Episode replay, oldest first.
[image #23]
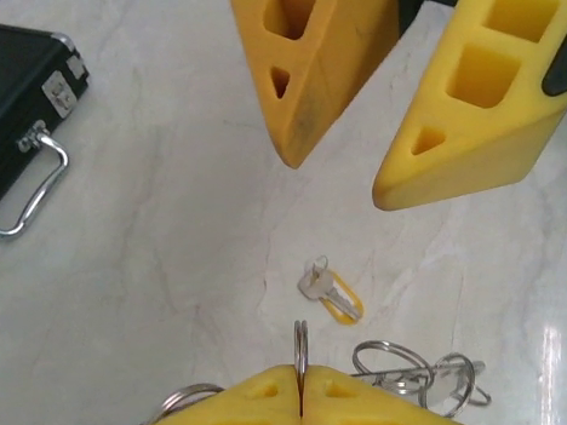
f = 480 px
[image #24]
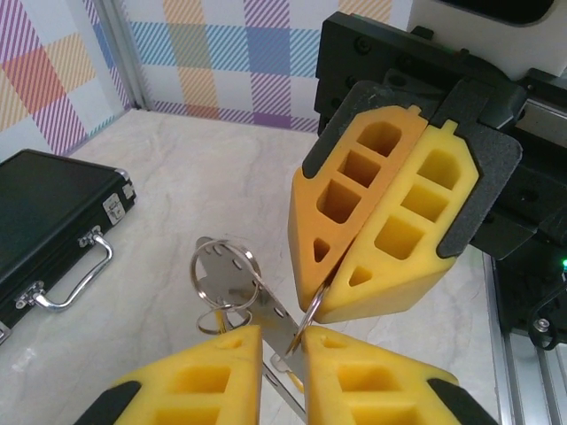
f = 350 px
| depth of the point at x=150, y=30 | 731 millimetres |
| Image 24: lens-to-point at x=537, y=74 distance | 110 millimetres |
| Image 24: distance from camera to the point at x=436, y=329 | 368 millimetres |
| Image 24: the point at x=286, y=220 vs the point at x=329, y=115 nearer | the point at x=329, y=115 |
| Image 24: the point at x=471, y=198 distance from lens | 94 millimetres |
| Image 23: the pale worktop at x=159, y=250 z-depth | 396 millimetres |
